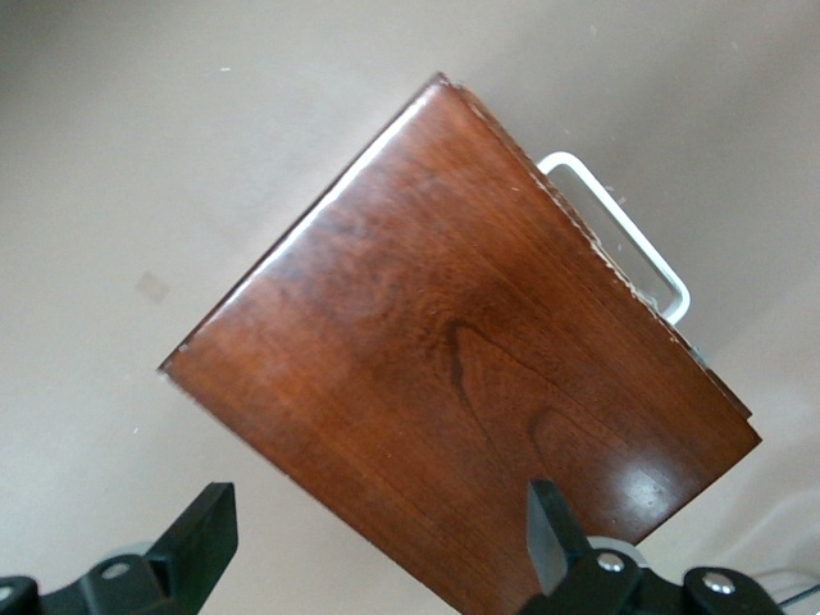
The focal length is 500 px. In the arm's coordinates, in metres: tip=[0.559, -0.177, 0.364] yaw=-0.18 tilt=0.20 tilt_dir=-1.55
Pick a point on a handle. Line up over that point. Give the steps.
Handle: pixel (559, 159)
Spot straight below the gripper: (387, 338)
Error right in the image ≈ 0.127 m
Error up in the image ≈ 0.111 m
Image right, in the arm's axes = (cos(yaw), sin(yaw)) = (cos(-0.18), sin(-0.18)) = (0.984, -0.179)
Image up, in the arm's axes = (-sin(yaw), cos(yaw)) = (0.179, 0.984)
Move = error right × image right + error up × image up = 0.127 × (0.984, -0.179) + 0.111 × (0.179, 0.984) = (0.145, 0.086) m
Target = tip + move = (0.559, -0.177) + (0.145, 0.086) = (0.704, -0.091) m
Distance to move = √(0.145² + 0.086²) = 0.169 m
Lined up before moving (within 0.02 m)? 0.169 ≥ 0.02, so no
